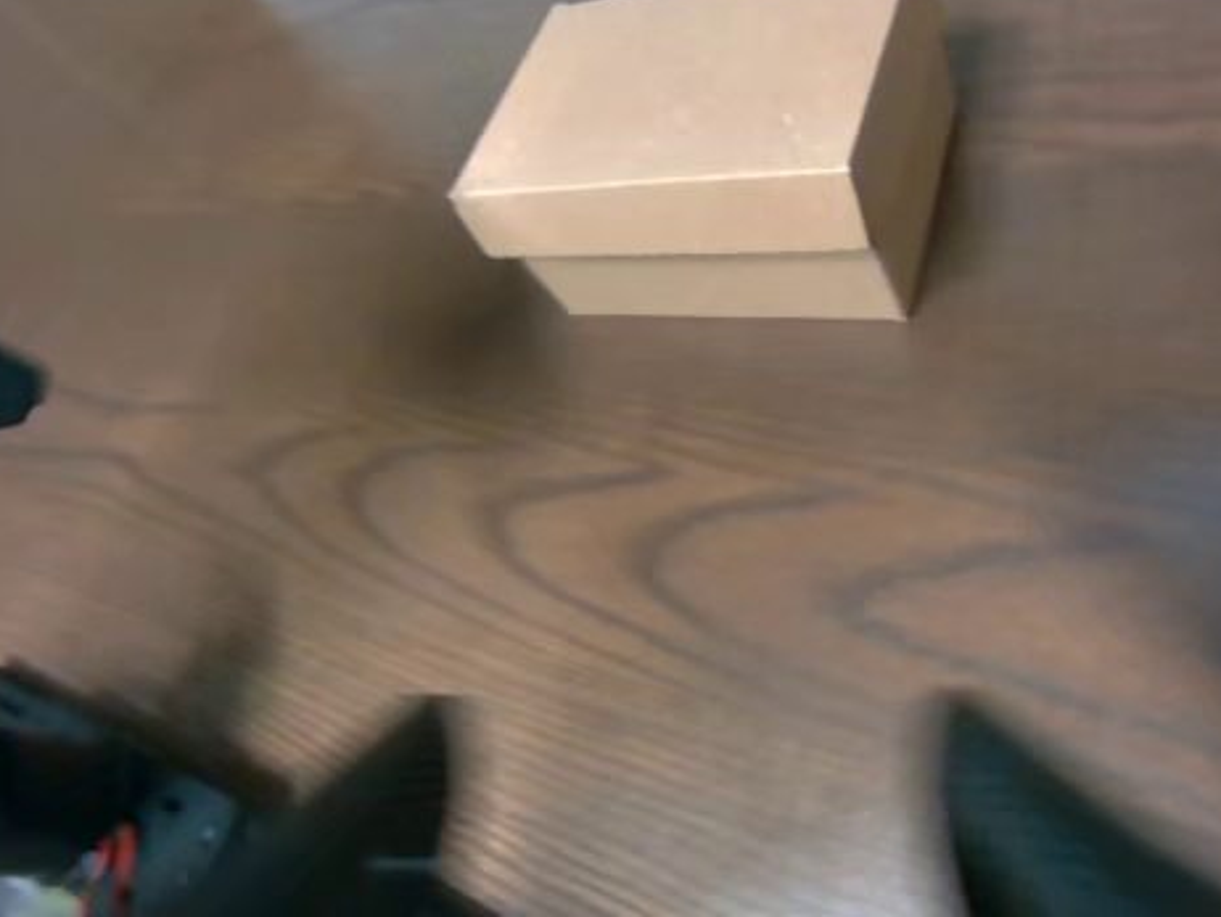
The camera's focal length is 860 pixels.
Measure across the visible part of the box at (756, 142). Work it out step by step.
Physical size ≈ 22.0 cm
Endpoints: (479, 142), (944, 142)
Size in the image = 944 − 479 = 465 px
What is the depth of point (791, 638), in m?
0.35
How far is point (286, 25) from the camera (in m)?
0.85
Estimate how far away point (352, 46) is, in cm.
76.4
